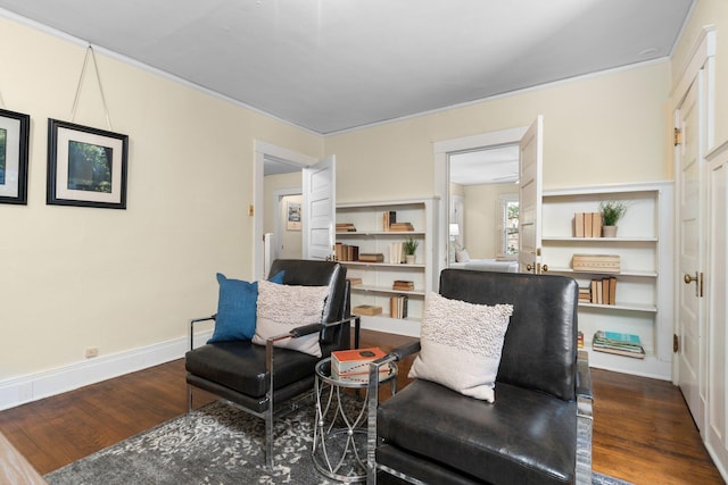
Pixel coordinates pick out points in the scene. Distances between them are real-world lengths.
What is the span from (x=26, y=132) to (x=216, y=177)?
147 cm

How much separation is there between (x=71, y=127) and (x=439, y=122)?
11.2 feet

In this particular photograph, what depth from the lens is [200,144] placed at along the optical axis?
3529mm

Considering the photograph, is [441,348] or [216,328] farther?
[216,328]

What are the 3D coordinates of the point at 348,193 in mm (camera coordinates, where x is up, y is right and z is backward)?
(668, -210, -4898)

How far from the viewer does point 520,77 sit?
332 cm

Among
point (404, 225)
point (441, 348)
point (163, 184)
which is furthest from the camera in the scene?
point (404, 225)

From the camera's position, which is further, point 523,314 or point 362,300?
point 362,300

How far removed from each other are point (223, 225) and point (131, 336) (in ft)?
4.28

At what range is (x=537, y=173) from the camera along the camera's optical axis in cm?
264

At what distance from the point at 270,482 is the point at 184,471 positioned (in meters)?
0.43

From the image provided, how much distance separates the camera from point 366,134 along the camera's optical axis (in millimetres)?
4707

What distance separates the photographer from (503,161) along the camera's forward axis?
6492 mm

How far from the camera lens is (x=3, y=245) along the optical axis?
235 cm

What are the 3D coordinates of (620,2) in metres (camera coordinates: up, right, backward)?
(1.51, 1.61, -2.25)

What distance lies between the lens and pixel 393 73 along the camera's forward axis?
10.6ft

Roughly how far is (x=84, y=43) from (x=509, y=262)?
7.21 m

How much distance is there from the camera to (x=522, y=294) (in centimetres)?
171

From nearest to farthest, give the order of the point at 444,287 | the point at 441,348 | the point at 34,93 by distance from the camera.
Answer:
1. the point at 441,348
2. the point at 444,287
3. the point at 34,93

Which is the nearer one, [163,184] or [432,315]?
[432,315]

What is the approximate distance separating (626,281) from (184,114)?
14.0ft

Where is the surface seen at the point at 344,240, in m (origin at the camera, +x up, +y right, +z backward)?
(0.03, -0.27, -4.96)

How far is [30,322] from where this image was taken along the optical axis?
8.11 feet
